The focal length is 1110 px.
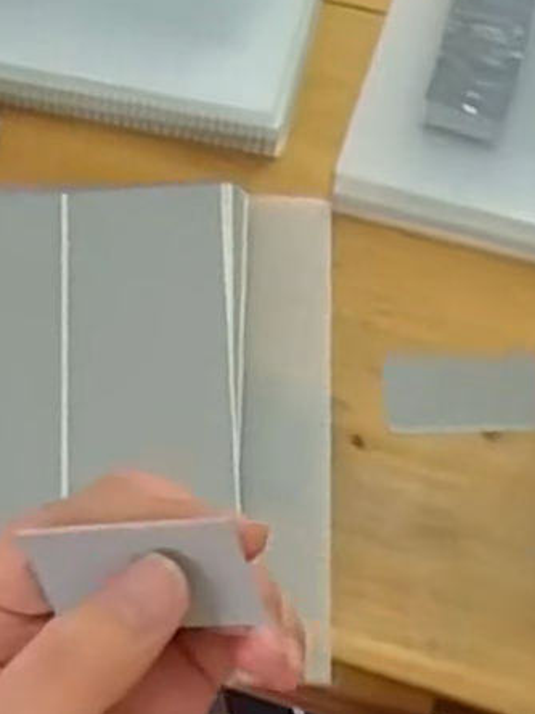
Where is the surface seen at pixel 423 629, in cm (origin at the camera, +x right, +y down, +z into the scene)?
(4.6, 8.0, 32.1)

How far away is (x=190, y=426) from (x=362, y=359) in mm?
60

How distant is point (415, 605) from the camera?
323 millimetres

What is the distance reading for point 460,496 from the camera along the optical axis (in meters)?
0.337

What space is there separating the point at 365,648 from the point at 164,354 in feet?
0.352

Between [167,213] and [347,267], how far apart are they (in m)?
0.061

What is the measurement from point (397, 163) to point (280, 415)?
0.092 m

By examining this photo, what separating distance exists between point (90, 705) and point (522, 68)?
262 mm

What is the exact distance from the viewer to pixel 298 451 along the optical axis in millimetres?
338

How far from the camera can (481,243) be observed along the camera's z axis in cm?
36.6

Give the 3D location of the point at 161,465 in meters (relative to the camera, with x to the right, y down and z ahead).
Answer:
(-0.031, 0.032, 0.329)

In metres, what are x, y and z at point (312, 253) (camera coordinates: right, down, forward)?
(0.015, -0.034, 0.363)

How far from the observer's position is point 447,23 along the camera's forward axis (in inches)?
14.68

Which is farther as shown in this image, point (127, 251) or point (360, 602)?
point (127, 251)

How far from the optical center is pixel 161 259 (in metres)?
0.357

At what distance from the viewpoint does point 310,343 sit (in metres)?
0.352

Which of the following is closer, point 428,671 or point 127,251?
point 428,671

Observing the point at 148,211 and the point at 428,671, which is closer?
the point at 428,671

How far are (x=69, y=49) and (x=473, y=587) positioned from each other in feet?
0.743

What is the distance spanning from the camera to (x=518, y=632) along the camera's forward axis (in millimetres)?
322

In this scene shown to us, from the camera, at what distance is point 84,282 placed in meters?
0.354
